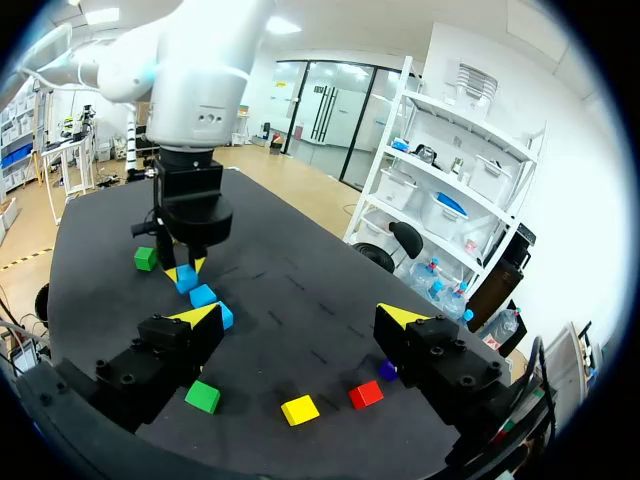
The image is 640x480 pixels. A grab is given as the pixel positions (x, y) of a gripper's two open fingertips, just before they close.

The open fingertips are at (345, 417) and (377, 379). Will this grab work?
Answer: Yes

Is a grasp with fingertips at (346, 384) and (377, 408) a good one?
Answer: Yes

